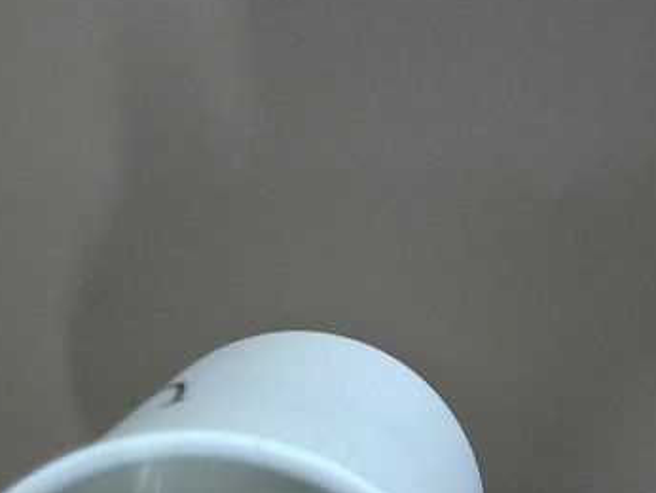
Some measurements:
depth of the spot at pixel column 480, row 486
Around 212 millimeters.
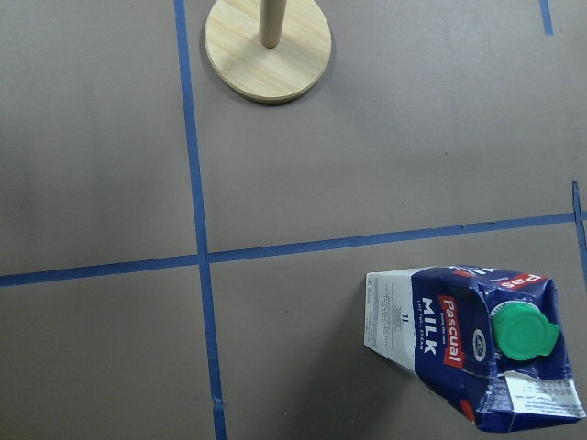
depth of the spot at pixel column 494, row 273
Around 286 millimeters.
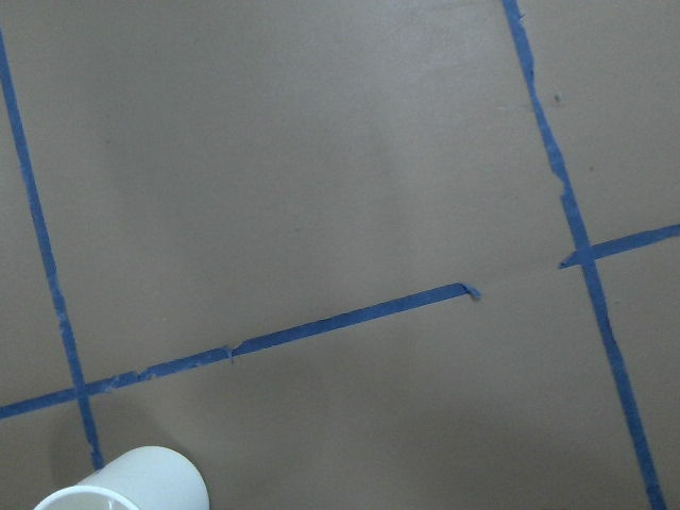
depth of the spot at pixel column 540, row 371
Around 348 millimeters.
